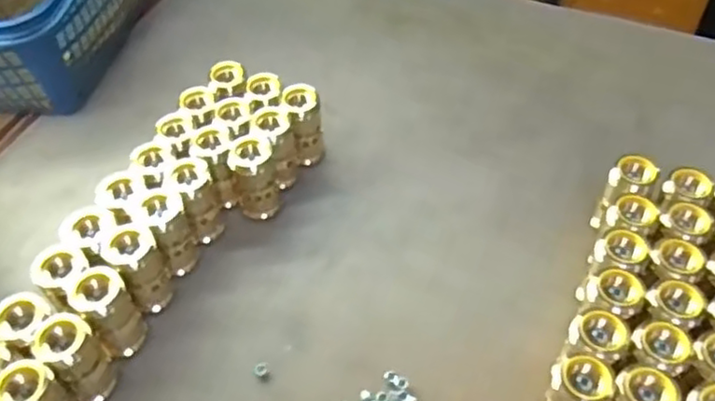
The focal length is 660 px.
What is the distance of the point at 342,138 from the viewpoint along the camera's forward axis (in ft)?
1.812

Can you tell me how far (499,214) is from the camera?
0.494m

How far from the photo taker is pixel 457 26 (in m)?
0.620

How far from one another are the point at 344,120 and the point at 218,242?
0.501 feet

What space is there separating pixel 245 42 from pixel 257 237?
223 millimetres

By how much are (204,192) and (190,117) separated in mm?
72

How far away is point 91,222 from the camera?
0.434m

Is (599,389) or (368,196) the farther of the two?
(368,196)

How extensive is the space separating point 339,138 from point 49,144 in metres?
0.244

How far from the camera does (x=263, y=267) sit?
1.584 ft

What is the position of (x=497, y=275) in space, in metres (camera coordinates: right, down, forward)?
(0.099, 0.053, 0.466)

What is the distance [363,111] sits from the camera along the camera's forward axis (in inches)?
22.49

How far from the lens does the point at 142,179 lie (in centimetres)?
46.1

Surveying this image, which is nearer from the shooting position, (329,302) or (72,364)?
(72,364)

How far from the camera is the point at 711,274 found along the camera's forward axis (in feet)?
1.314

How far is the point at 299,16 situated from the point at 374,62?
0.104 metres

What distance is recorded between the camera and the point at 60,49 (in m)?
0.532

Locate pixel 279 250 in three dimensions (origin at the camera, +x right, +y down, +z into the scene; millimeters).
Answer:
(-58, 37, 493)

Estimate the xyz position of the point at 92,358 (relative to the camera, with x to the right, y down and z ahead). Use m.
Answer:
(-0.156, 0.093, 0.392)

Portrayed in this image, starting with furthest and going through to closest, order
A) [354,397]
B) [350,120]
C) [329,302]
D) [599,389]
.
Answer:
[350,120], [329,302], [354,397], [599,389]

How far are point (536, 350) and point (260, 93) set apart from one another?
10.87 inches

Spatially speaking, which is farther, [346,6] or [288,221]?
[346,6]

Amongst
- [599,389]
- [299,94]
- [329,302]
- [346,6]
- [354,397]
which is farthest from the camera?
[346,6]
